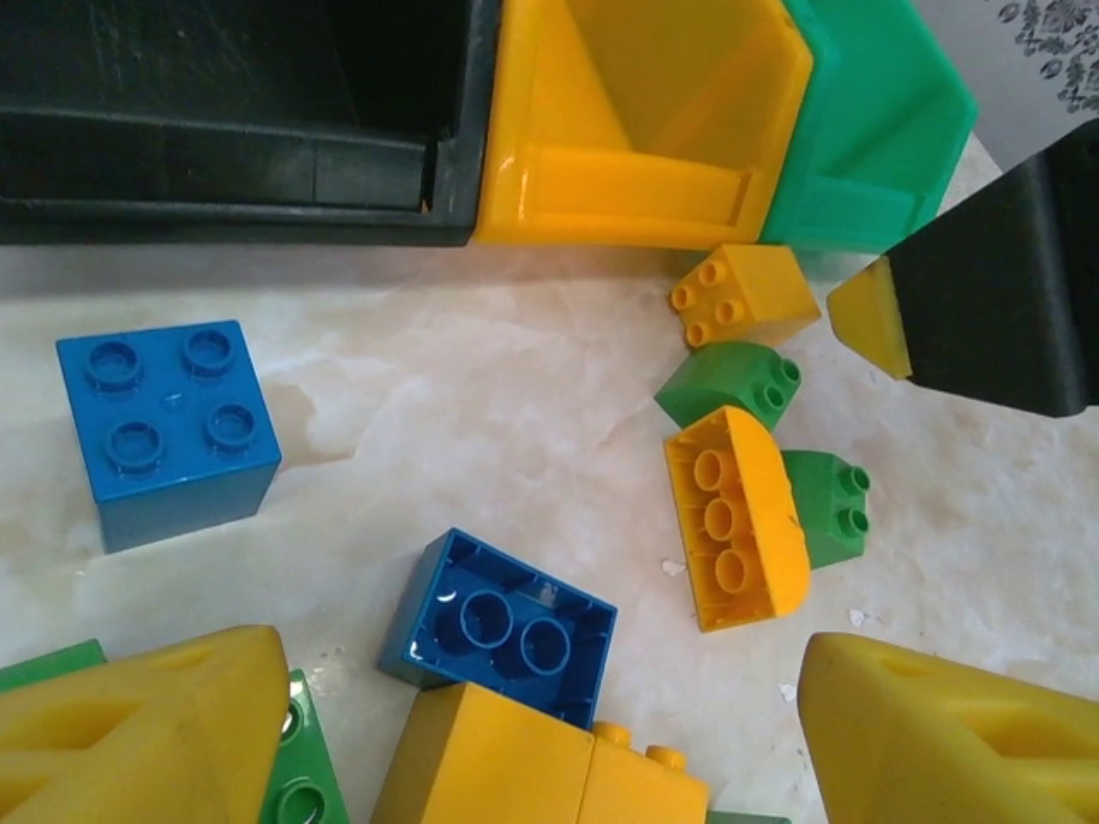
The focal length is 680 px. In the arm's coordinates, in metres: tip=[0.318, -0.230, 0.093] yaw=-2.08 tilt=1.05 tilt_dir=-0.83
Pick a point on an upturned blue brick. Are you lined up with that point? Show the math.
Upturned blue brick: at (498, 627)
Where the gripper would land if lowered straight down: (372, 714)
Gap right in the image ≈ 0.022 m
Gap up in the image ≈ 0.018 m
Image right, in the arm's axes = (cos(yaw), sin(yaw)) = (cos(-2.08), sin(-2.08)) = (-0.487, -0.873)
Image up, in the arm's axes = (-sin(yaw), cos(yaw)) = (0.873, -0.487)
Move = gap right × image right + gap up × image up = 0.022 × (-0.487, -0.873) + 0.018 × (0.873, -0.487) = (0.005, -0.028) m
New position = tip + move = (0.318, -0.230) + (0.005, -0.028) = (0.323, -0.258) m
Length of the move = √(0.005² + (-0.028)²) = 0.028 m
Lined up (within 0.02 m)? 0.028 ≥ 0.02, so no
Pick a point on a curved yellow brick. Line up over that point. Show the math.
Curved yellow brick: at (735, 521)
Where the gripper would land if lowered straight down: (372, 714)
Gap right in the image ≈ 0.097 m
Gap up in the image ≈ 0.056 m
Image right, in the arm's axes = (cos(yaw), sin(yaw)) = (cos(-2.08), sin(-2.08)) = (-0.487, -0.873)
Image up, in the arm's axes = (-sin(yaw), cos(yaw)) = (0.873, -0.487)
Move = gap right × image right + gap up × image up = 0.097 × (-0.487, -0.873) + 0.056 × (0.873, -0.487) = (0.002, -0.112) m
New position = tip + move = (0.318, -0.230) + (0.002, -0.112) = (0.320, -0.342) m
Length of the move = √(0.002² + (-0.112)²) = 0.112 m
Lined up already (within 0.02 m)? 0.112 ≥ 0.02, so no
